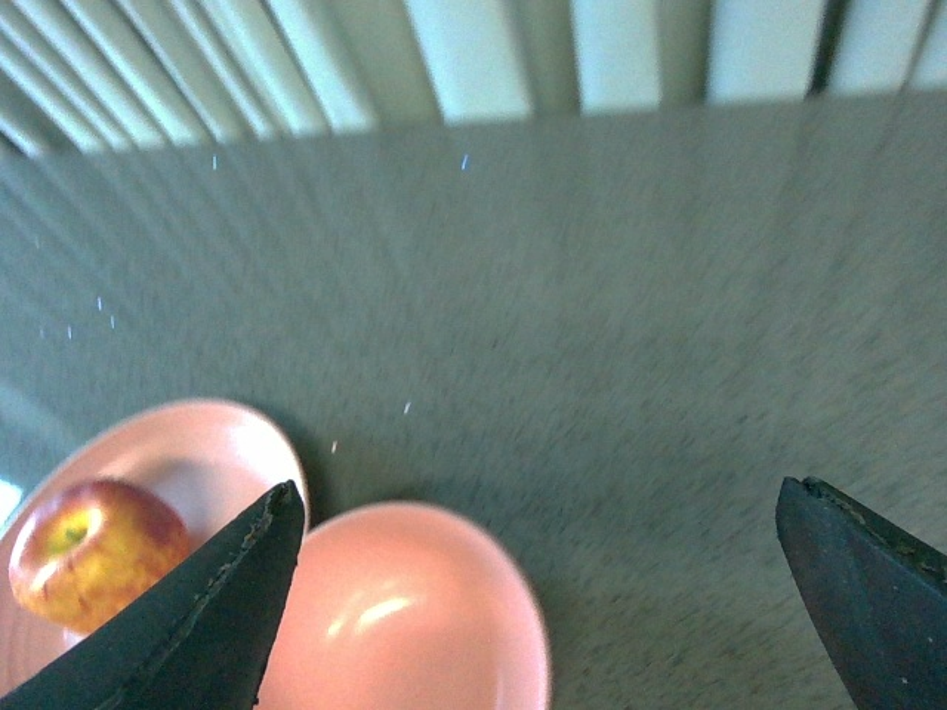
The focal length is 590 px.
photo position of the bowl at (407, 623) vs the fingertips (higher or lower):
lower
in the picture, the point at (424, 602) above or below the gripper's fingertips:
below
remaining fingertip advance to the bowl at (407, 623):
4.2 inches
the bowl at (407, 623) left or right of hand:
left
